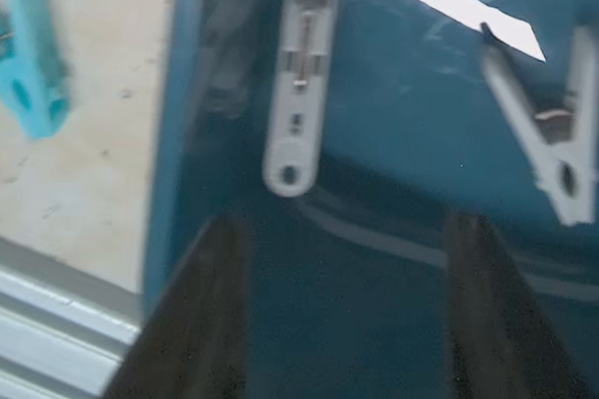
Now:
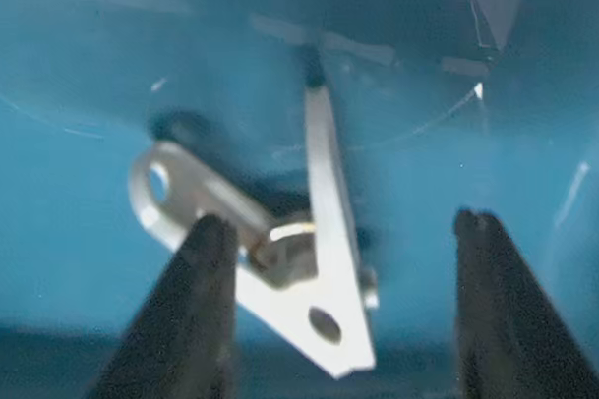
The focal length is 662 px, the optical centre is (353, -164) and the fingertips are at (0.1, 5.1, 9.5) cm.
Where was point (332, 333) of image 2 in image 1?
[570, 187]
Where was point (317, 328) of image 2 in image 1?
[562, 180]
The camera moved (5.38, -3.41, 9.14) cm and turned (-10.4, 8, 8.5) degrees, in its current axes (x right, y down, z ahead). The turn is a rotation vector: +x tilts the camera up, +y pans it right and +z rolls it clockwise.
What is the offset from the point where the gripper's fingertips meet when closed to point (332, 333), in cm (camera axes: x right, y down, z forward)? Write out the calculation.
Same point in image 1: (570, 187)
Lens distortion: small
Without the rotation = (570, 187) rotated by (10.4, -8, -8.5) degrees = (496, 11)
Disparity in y = 11 - 333 = -322 px
Pixels from centre = 11 - (-164) = 175 px
Depth = (focal length * move down - pixels from centre * move ahead) / disparity = (662 * (-3.41) - 175 * 9.14) / (-322) = (-2257.42 - 1599.5) / (-322) = -3856.92 / (-322) = 12.0 cm
Right of the camera: about -0.4 cm
Down from the camera: about 8.4 cm
From the fingertips = (right, down, depth) - fingertips = (-0.4, 8.4, 12.0) - (0.1, 5.1, 9.5) = (-0.5, 3.3, 2.5) cm
Would closing now pinch that exact spot? no
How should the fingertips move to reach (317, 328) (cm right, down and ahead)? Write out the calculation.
Same point in image 1: (562, 180)
Lens distortion: small
Without the rotation = (562, 180) rotated by (10.4, -8, -8.5) degrees = (488, 6)
Disparity in y = 6 - 328 = -322 px
Pixels from centre = 6 - (-164) = 170 px
Depth = (focal length * move down - pixels from centre * move ahead) / disparity = (662 * (-3.41) - 170 * 9.14) / (-322) = (-2257.42 - 1553.8) / (-322) = -3811.22 / (-322) = 11.8 cm
Right of the camera: about -0.6 cm
Down from the camera: about 8.2 cm
From the fingertips = (right, down, depth) - fingertips = (-0.6, 8.2, 11.8) - (0.1, 5.1, 9.5) = (-0.7, 3.1, 2.3) cm
Would closing now pinch that exact spot? no
